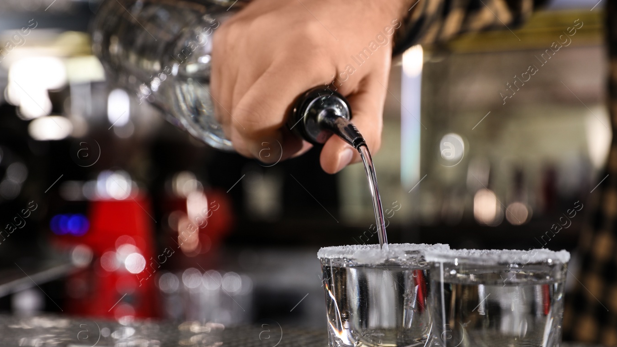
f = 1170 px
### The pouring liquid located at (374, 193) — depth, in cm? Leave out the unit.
42.0

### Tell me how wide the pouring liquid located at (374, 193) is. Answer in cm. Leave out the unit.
0.3

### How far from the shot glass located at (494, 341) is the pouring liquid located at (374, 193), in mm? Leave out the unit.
79

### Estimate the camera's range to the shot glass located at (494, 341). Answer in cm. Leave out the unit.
37.1

